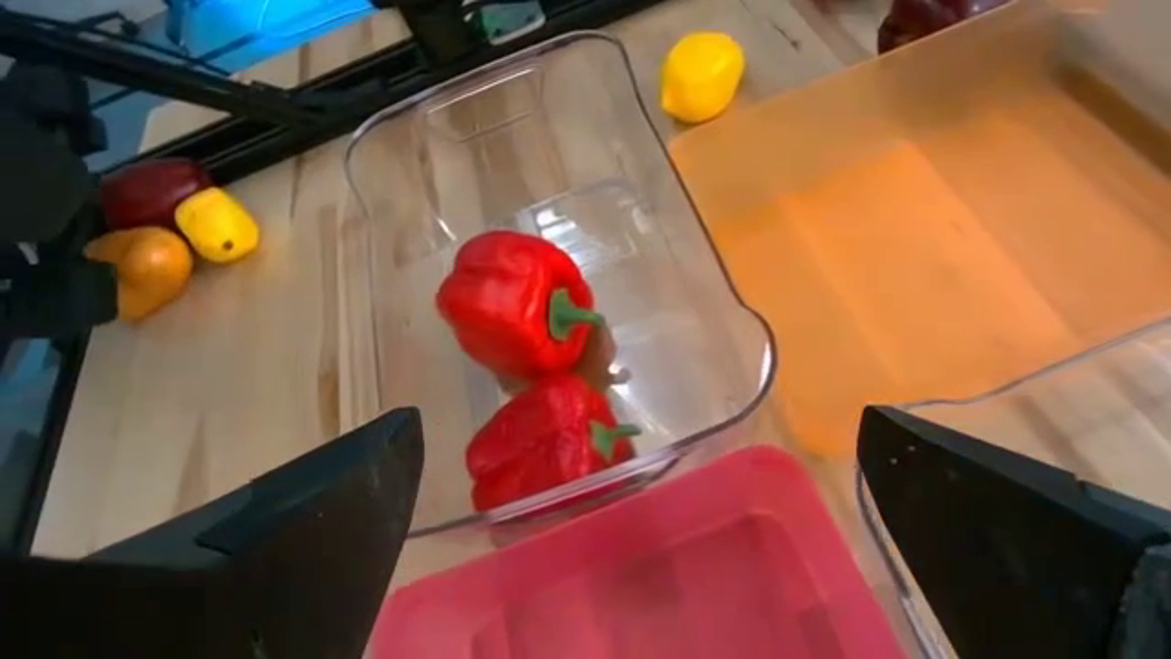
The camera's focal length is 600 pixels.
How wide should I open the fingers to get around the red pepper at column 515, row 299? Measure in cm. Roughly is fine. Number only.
8
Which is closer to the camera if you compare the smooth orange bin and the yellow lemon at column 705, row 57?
smooth orange bin
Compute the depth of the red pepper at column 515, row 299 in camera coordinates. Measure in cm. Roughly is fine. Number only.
30
